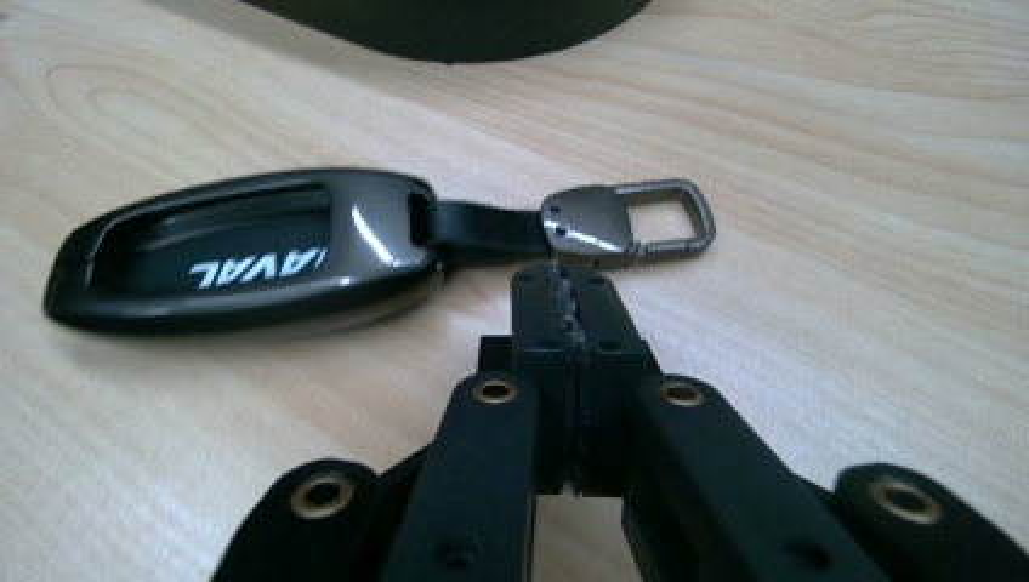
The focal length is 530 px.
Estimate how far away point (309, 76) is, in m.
0.165
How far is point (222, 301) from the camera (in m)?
0.109
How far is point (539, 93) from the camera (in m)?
0.158
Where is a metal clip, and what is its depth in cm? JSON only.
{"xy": [583, 212], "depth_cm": 11.2}
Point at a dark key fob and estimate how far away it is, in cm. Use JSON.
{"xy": [270, 248], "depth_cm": 11.5}
